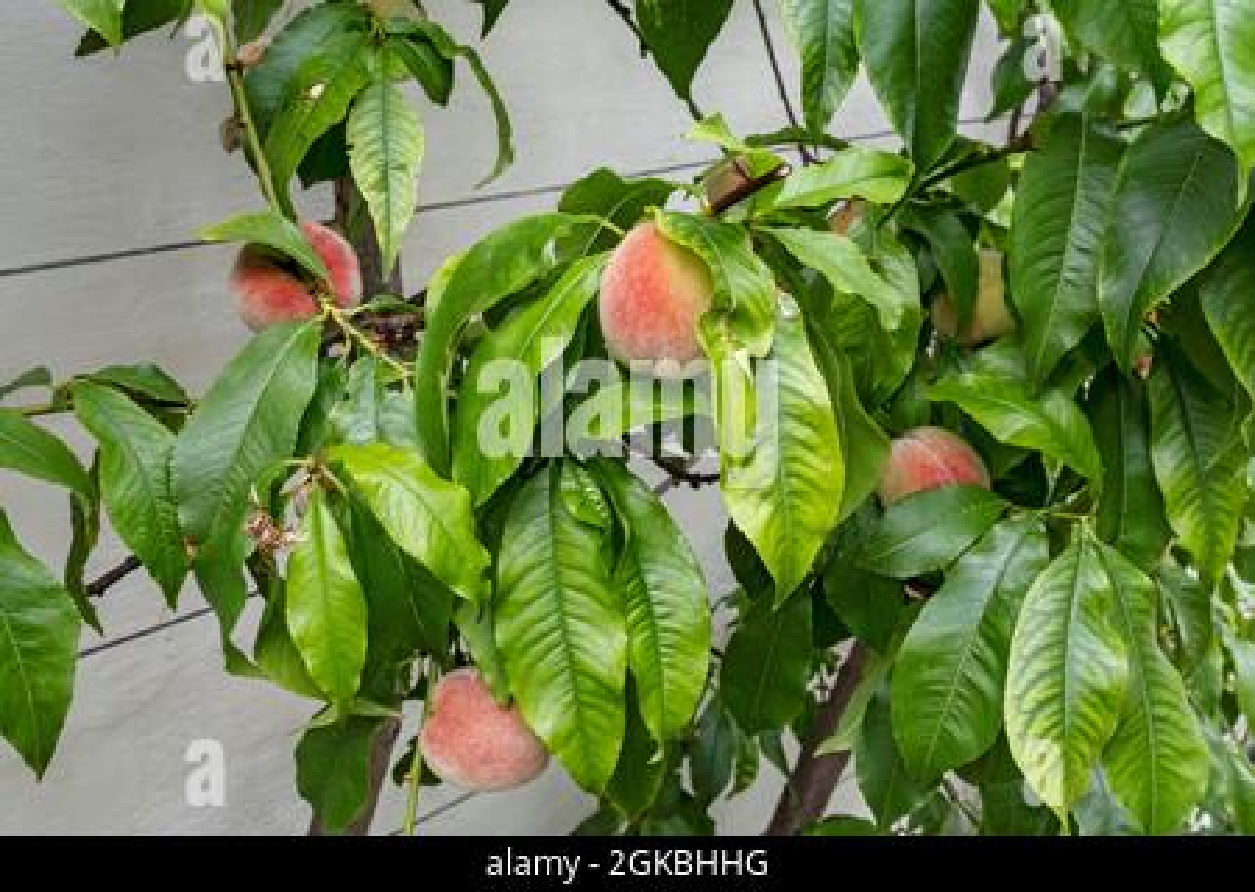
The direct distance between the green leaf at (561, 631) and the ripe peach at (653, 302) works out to 149 millimetres.
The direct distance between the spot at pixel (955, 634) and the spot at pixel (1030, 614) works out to 39 millimetres.
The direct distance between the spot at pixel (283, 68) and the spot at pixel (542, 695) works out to 355 millimetres.
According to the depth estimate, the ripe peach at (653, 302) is 843 millimetres from the camera.
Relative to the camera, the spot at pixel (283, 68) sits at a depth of 1051 millimetres.
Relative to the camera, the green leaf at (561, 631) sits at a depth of 894 millimetres.
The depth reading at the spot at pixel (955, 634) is 958 millimetres.
